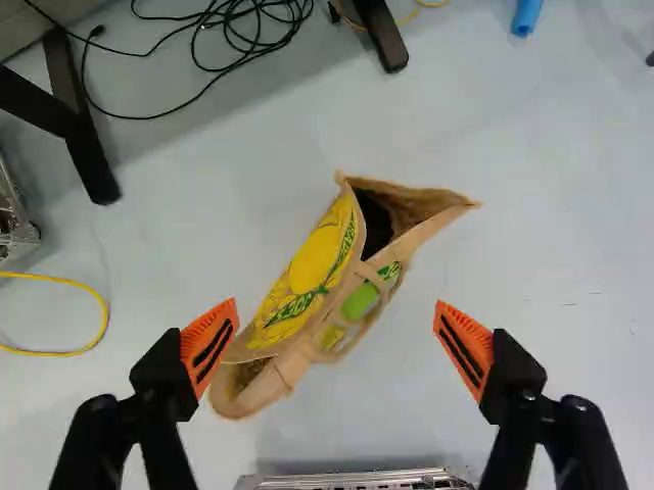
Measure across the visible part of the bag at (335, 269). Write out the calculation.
True span ≈ 42.1 cm
Opposite edges: (214, 408), (408, 188)
Span in the image = √((408 − 214)² + (408 − 188)²) = 293 px
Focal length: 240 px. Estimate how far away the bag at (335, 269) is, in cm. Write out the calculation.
Distance from the camera = focal length × true span / span in the image = 240 × 42.1 / 293 = 34.5 cm
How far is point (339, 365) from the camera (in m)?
0.64
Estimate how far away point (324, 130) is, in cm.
67.5
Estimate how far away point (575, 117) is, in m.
0.68
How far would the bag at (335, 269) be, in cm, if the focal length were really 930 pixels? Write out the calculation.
Distance from the camera = focal length × true span / span in the image = 930 × 42.1 / 293 = 133.6 cm
